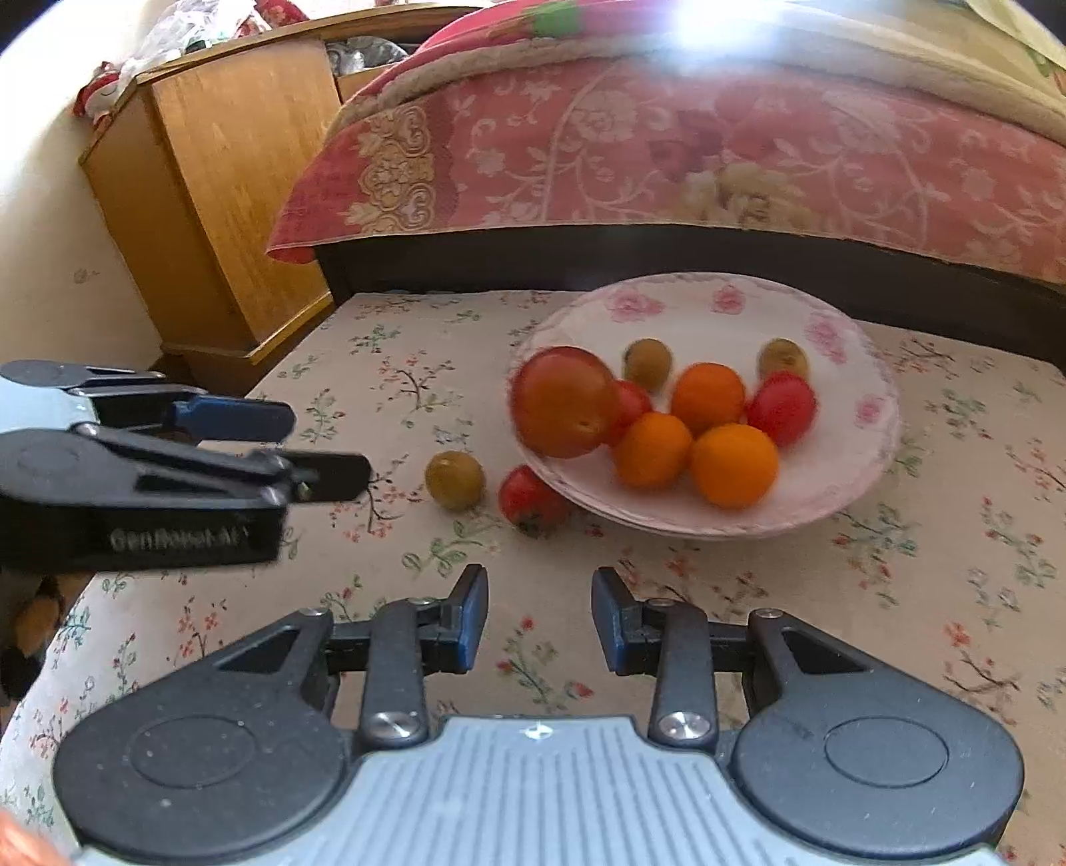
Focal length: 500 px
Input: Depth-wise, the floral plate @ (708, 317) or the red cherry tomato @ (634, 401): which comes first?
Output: The red cherry tomato, by the look of it.
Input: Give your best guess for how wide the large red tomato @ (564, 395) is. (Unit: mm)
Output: Looks like 41 mm.
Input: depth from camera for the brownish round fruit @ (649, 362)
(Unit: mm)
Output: It's roughly 228 mm from the lens.
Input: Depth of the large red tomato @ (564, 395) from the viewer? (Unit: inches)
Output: That's 7.0 in.
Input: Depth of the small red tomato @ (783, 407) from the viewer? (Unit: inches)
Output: About 7.4 in.
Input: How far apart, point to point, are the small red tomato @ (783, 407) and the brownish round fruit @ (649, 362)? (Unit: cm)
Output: They're about 6.8 cm apart.
